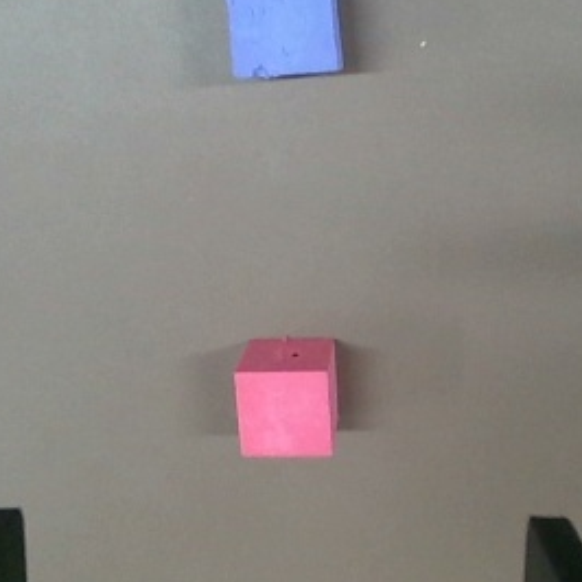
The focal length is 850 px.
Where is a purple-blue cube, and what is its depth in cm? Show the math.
Pixel: (283, 27)
Edges: (229, 28), (340, 18)
Span in the image = √((340 − 229)² + (28 − 18)²) = 111 px
True span ≈ 6.4 cm
Depth = focal length × true span / span in the image = 850 × 6.4 / 111 = 49.0 cm
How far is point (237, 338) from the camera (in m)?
0.595
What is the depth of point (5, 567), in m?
0.145
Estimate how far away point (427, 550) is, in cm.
62.3
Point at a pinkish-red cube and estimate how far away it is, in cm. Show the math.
Pixel: (283, 401)
Edges: (285, 338), (285, 458)
Span in the image = 458 − 338 = 120 px
True span ≈ 8.1 cm
Depth = focal length × true span / span in the image = 850 × 8.1 / 120 = 57.4 cm
